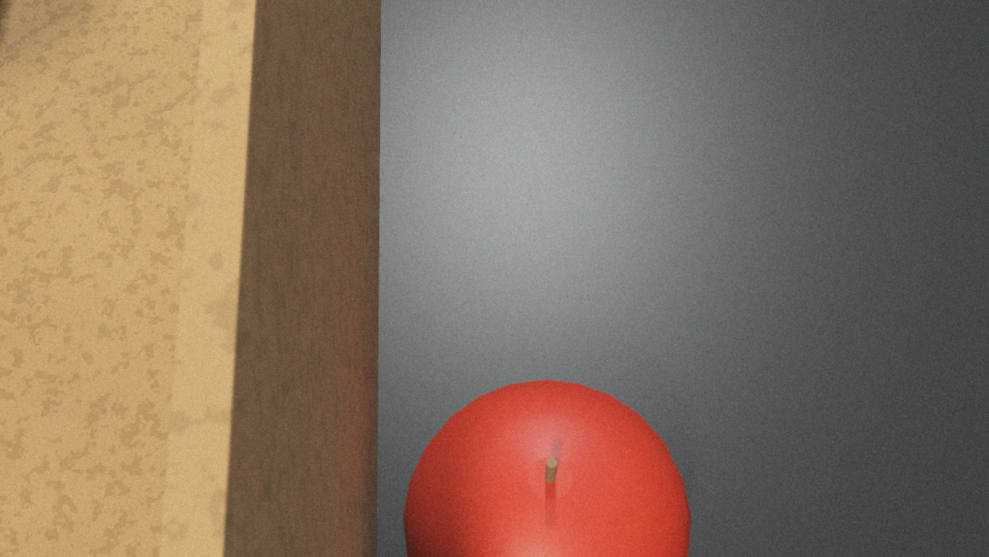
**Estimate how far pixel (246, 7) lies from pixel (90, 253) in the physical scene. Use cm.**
Approximately 24.8 cm.

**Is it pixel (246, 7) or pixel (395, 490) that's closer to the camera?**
Pixel (246, 7).

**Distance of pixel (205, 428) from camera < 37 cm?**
Yes.

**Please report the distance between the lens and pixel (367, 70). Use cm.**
Approximately 41.0 cm.

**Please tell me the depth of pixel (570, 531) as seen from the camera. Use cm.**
Approximately 32.7 cm.

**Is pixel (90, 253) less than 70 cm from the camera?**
Yes.

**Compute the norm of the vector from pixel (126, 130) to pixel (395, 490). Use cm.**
Approximately 14.8 cm.

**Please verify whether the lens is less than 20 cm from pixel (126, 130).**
No.

